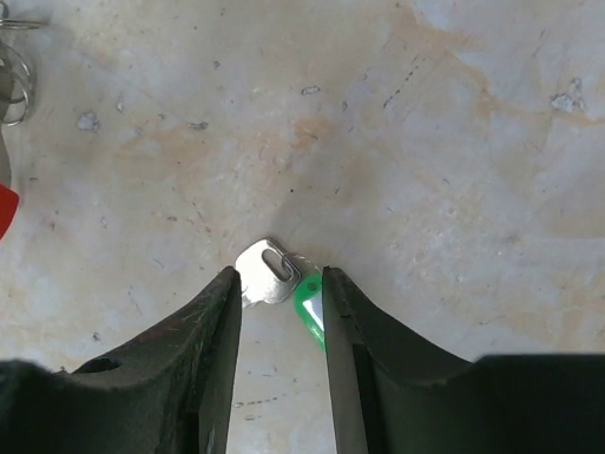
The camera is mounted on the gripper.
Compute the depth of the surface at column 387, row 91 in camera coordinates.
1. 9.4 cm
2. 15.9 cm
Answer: 2. 15.9 cm
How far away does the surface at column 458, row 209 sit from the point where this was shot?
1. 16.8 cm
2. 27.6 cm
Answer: 1. 16.8 cm
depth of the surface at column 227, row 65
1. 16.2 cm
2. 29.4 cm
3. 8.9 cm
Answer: 1. 16.2 cm
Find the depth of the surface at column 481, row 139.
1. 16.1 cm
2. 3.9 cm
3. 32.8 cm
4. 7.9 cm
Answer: 1. 16.1 cm
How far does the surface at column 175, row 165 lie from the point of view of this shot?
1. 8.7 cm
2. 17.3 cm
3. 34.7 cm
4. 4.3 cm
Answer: 2. 17.3 cm
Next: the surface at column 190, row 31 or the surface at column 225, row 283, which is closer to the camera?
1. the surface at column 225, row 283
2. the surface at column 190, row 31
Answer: 1. the surface at column 225, row 283
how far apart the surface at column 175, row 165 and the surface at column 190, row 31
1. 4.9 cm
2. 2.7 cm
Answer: 1. 4.9 cm
